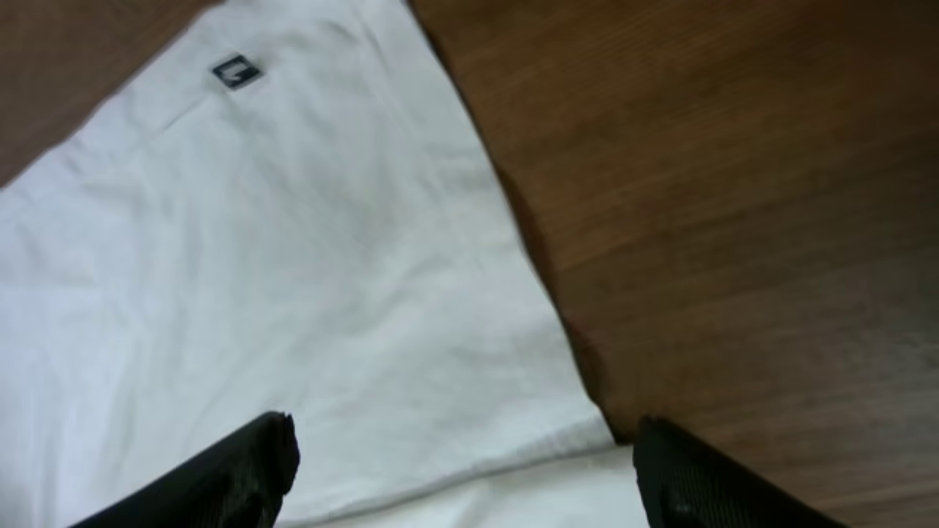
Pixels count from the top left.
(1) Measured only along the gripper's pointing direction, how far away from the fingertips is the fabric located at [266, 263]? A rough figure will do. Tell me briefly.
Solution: The fabric located at [266, 263]: 5 in.
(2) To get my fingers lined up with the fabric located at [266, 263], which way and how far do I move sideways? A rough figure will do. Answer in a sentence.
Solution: It comes to 4 in left.
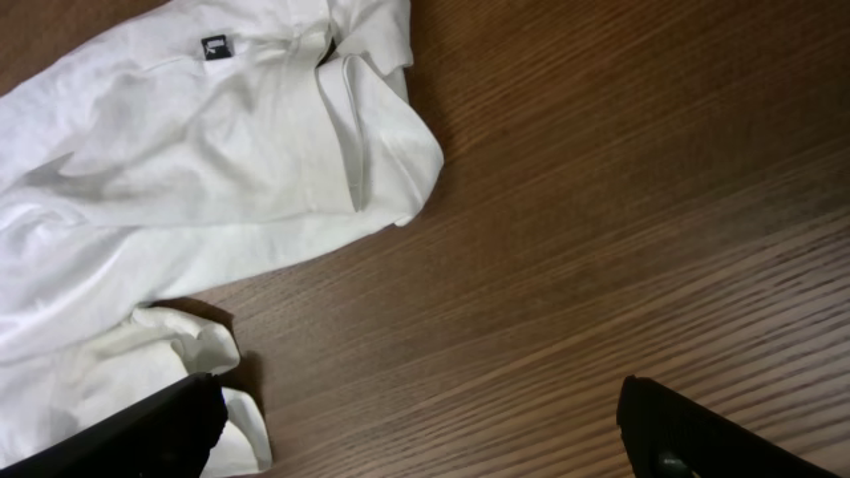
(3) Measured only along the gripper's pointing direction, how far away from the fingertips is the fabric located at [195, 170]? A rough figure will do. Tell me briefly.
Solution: The fabric located at [195, 170]: 8 in.
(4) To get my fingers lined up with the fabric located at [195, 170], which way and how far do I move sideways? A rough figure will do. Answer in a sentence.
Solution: It comes to 6 in left.
